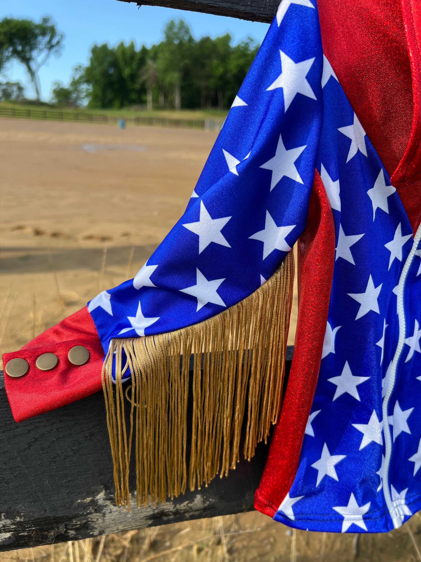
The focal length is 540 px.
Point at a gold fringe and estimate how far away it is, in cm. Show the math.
Position in the image: (216, 394)
Opposite edges: (115, 502), (293, 257)
Size in the image = √((293 - 115)² + (502 - 257)²) = 303 px
Physical size ≈ 30.0 cm
Distance from the camera = focal length · physical size / size in the image = 540 · 30.0 / 303 = 53.5 cm
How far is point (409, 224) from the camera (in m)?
0.557
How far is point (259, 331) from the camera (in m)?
0.526
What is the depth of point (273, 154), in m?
0.484
